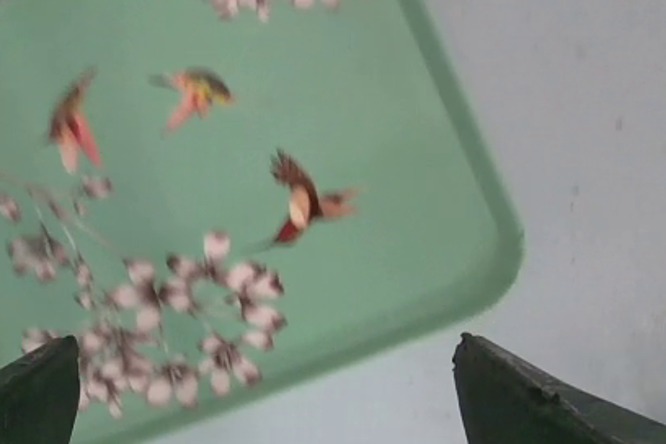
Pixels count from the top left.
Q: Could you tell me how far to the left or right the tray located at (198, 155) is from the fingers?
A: Left: 0.046 m.
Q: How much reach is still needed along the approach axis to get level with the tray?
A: 0.240 m.
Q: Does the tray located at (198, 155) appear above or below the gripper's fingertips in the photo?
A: Above.
